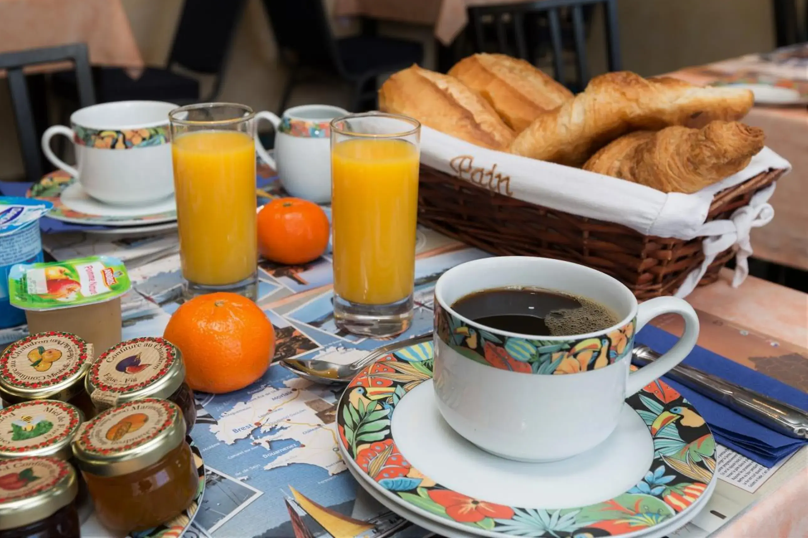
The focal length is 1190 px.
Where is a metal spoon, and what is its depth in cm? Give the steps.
Pixel: (344, 370)
Edges: (295, 374), (429, 340)
Apparent span = √((429 - 295)² + (374 - 340)²) = 138 px
True span ≈ 7.9 cm
Distance = focal length × true span / apparent span = 1190 × 7.9 / 138 = 68.1 cm
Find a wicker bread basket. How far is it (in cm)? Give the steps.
Pixel: (574, 232)
Edges: (418, 212), (732, 252)
Apparent span = √((732 - 418)² + (252 - 212)²) = 317 px
True span ≈ 21.0 cm
Distance = focal length × true span / apparent span = 1190 × 21.0 / 317 = 78.8 cm
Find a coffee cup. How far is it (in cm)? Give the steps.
Pixel: (543, 369)
Edges: (434, 376), (695, 341)
Apparent span = √((695 - 434)² + (376 - 341)²) = 263 px
True span ≈ 12.7 cm
Distance = focal length × true span / apparent span = 1190 × 12.7 / 263 = 57.5 cm
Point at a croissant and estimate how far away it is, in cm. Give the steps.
Pixel: (623, 115)
Edges: (513, 142), (751, 93)
Apparent span = √((751 - 513)² + (142 - 93)²) = 243 px
True span ≈ 17.1 cm
Distance = focal length × true span / apparent span = 1190 × 17.1 / 243 = 83.7 cm
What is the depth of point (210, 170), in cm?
74.5
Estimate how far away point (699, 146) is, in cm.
73.5
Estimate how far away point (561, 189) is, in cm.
76.2
